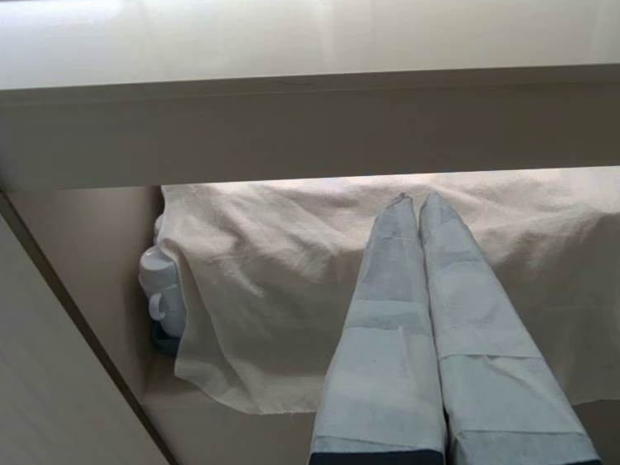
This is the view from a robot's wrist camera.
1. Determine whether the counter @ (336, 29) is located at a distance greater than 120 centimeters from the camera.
no
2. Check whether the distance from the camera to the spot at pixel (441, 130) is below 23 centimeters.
no
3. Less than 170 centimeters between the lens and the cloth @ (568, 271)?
yes
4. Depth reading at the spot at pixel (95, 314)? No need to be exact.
~68 centimeters
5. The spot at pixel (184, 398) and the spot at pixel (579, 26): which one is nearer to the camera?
the spot at pixel (579, 26)
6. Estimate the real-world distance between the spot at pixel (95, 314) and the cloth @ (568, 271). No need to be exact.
~60 centimeters
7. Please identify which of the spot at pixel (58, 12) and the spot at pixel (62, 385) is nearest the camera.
the spot at pixel (58, 12)
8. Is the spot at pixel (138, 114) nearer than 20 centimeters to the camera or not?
no
